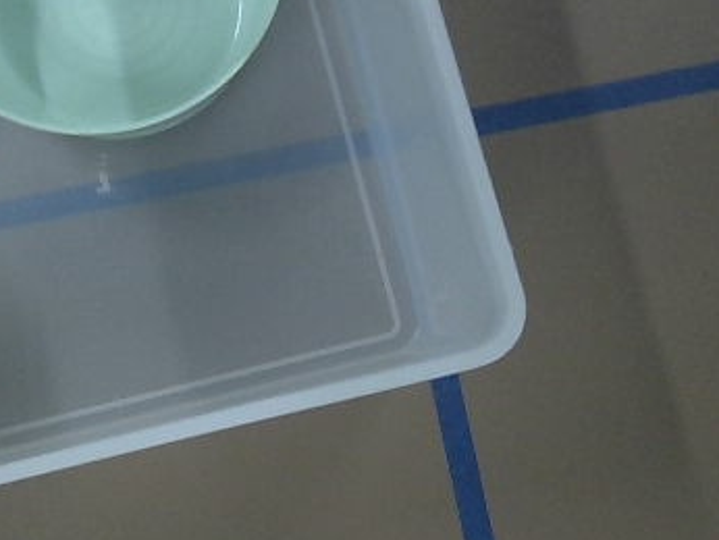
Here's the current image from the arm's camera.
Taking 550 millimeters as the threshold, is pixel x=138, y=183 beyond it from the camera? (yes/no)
no
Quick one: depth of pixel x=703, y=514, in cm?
Its depth is about 33.0 centimeters.
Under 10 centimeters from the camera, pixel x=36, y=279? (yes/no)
no
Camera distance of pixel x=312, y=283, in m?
0.330 meters or so.
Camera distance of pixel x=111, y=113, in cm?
About 33.2 centimeters.
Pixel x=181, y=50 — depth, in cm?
Depth: 33.7 centimeters.
